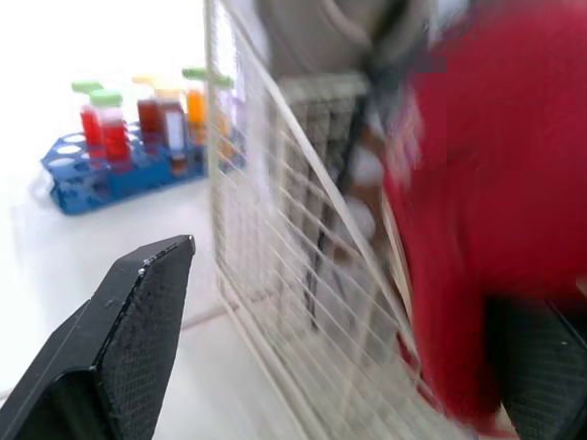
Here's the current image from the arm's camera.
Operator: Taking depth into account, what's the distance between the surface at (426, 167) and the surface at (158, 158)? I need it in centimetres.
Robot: Close to 43.8 centimetres.
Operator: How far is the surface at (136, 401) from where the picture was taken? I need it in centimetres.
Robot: Somewhere near 6.7 centimetres.
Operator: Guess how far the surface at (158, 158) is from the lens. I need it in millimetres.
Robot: The depth is 464 millimetres.
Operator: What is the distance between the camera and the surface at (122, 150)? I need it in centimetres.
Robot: About 43.9 centimetres.
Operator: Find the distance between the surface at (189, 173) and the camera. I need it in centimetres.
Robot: It's roughly 49.5 centimetres from the lens.
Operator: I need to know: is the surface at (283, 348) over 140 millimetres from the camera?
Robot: yes
